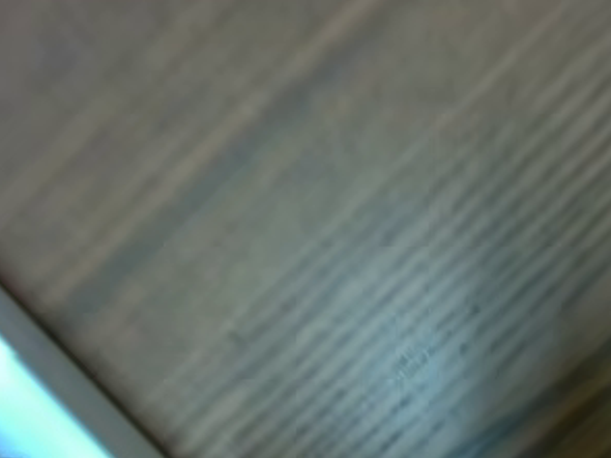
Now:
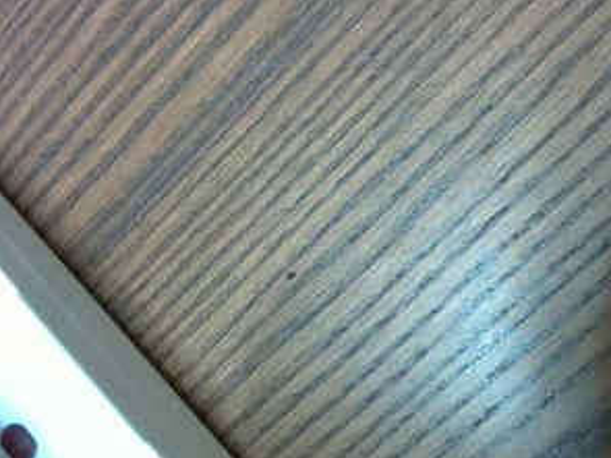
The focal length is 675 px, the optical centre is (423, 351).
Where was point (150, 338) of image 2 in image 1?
[119, 392]
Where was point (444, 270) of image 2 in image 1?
[358, 331]
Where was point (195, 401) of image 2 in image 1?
[158, 440]
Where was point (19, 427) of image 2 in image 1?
out of view
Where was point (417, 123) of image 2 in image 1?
[336, 222]
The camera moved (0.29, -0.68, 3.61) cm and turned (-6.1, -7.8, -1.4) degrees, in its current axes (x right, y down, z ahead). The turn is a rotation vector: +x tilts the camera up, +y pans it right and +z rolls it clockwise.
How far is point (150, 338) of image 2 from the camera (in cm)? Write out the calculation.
Same point in image 1: (119, 392)
Lens distortion: small
Without the rotation = (119, 392) rotated by (6.1, 7.8, 1.4) degrees = (224, 314)
Shift in x = 224 - 150 = 74 px
Pixels from centre = 224 - 423 = -199 px
Depth = (focal length * move right - pixels from centre * move ahead) / shift = (675 * 0.29 - (-199) * 3.61) / 74 = (195.75 - (-718.39)) / 74 = 914.14 / 74 = 12.4 cm
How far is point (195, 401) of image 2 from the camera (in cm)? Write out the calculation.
Same point in image 1: (158, 440)
Lens distortion: small
Without the rotation = (158, 440) rotated by (6.1, 7.8, 1.4) degrees = (260, 360)
Shift in x = 260 - 195 = 65 px
Pixels from centre = 260 - 423 = -163 px
Depth = (focal length * move right - pixels from centre * move ahead) / shift = (675 * 0.29 - (-163) * 3.61) / 65 = (195.75 - (-588.43)) / 65 = 784.18 / 65 = 12.1 cm
